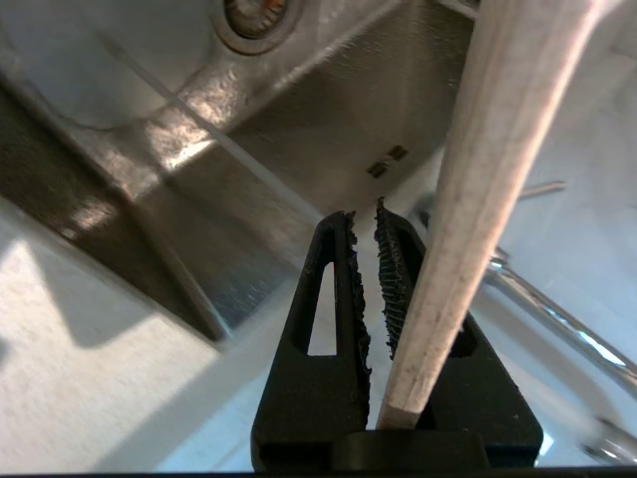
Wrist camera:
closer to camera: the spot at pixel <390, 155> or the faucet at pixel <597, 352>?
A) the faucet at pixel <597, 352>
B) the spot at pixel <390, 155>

A)

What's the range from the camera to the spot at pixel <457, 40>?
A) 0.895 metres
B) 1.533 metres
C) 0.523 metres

C)

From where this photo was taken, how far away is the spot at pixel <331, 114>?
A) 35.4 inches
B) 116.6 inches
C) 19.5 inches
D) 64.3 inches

C)

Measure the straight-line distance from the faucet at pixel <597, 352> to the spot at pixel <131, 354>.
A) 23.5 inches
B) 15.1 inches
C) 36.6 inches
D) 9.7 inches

B)

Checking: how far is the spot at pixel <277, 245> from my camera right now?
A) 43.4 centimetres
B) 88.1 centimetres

A)

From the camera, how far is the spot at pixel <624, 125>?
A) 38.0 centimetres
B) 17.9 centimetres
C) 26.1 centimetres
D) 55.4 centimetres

D)

